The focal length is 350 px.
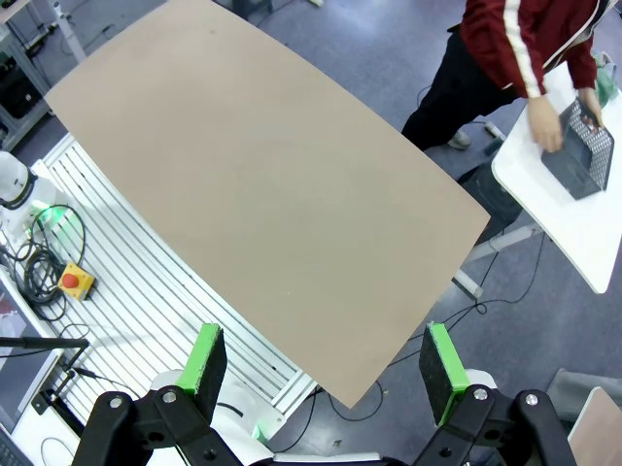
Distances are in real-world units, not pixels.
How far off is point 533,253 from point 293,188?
174.3cm

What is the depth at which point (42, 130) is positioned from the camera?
1.731 meters

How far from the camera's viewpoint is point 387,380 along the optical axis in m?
1.583

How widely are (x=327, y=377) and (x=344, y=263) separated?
249 mm

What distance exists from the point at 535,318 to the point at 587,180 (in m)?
1.218

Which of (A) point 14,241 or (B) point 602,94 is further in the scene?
(B) point 602,94

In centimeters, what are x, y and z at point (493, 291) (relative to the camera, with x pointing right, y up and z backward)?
(99.4, -28.4, -175.6)

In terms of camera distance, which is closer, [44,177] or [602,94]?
[44,177]

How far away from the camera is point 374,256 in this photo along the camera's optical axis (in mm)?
781

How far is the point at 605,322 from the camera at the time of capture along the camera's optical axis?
1807 millimetres

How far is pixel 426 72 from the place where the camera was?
6.783 ft

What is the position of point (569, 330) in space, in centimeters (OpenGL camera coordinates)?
(161.8, -57.0, -175.8)

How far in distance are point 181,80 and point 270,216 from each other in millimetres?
462

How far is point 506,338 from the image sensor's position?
1.699m

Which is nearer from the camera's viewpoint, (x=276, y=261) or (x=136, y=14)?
(x=276, y=261)

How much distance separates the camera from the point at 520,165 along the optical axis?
923 millimetres

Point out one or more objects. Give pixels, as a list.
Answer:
- basket (582, 154)

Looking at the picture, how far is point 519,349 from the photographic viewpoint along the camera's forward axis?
1.691 m
